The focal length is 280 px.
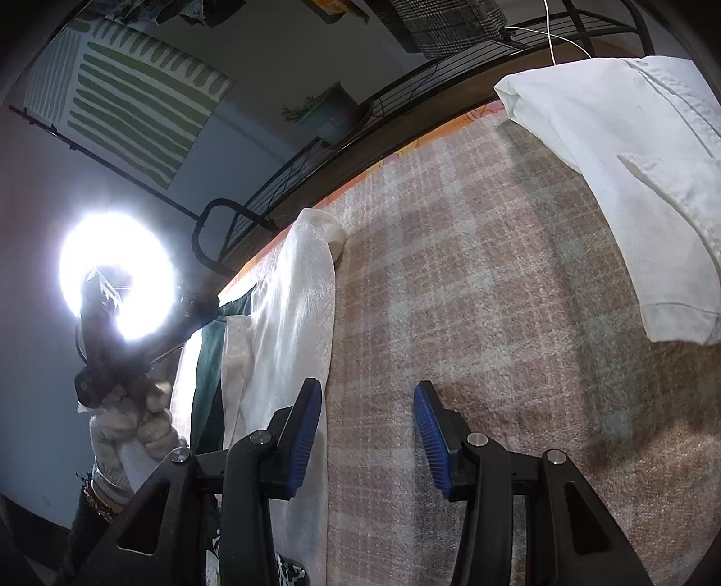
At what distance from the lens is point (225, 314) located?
1.137ft

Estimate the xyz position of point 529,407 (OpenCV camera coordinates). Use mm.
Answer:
(65, 36, 89)

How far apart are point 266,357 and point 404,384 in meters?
0.142

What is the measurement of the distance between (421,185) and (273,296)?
0.159 meters

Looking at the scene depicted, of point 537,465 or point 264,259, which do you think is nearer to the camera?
point 537,465

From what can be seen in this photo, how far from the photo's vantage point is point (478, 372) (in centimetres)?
11.0

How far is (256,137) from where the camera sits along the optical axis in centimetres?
103.5

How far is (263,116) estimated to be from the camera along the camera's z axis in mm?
948

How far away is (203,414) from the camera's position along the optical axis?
0.289 metres

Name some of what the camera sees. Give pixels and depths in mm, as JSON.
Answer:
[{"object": "cream cloth", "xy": [288, 360], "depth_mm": 189}]

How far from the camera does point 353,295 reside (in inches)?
7.20

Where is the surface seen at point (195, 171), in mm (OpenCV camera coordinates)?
(-872, -735, 1116)

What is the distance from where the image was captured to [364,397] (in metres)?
0.146

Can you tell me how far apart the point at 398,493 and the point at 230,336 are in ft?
0.737

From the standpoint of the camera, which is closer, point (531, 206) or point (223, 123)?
point (531, 206)

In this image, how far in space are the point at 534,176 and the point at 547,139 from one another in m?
0.026

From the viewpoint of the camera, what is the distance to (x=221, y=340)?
0.313m

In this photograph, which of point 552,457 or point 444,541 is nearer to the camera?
point 552,457
